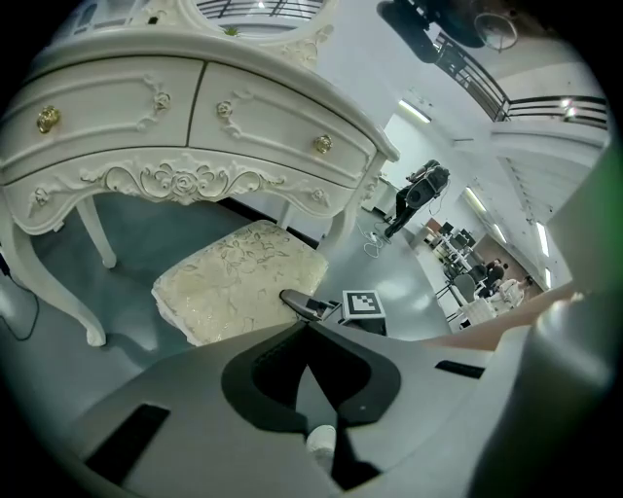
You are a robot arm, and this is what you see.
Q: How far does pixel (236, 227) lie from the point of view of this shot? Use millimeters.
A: 928 millimeters
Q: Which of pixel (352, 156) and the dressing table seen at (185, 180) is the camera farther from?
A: Pixel (352, 156)
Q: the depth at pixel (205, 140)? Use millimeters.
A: 144 millimeters
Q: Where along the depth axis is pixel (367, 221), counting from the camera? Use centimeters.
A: 242.7 centimeters
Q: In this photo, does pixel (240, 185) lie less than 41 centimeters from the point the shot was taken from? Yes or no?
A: Yes
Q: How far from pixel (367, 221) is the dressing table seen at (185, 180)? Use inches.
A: 102.0 inches
